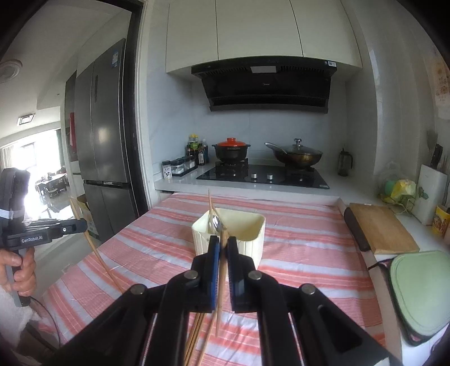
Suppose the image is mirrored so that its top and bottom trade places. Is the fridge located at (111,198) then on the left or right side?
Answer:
left
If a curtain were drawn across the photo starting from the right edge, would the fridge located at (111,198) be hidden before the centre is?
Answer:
no
